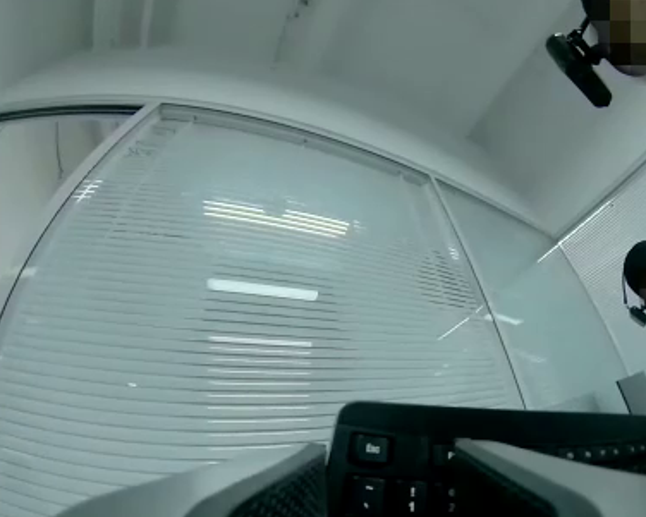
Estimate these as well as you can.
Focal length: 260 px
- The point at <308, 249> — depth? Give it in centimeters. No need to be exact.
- I'd say 68 cm.
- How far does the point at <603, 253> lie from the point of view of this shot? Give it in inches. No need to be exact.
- 43 in, roughly.
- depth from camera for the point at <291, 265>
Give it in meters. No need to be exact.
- 0.63 m.
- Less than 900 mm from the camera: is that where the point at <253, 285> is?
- Yes.
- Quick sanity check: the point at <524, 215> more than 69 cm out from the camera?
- Yes.
